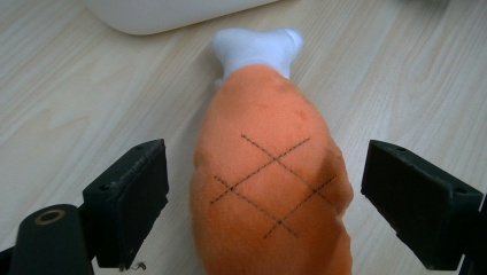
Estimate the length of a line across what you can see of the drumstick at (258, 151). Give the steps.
Actual size ≈ 6.7 cm
Endpoints: (195, 151), (340, 151)
Size in the image = 340 - 195 = 145 px
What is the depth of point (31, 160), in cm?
14.2
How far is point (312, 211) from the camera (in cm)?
9.9
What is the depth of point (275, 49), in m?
0.138
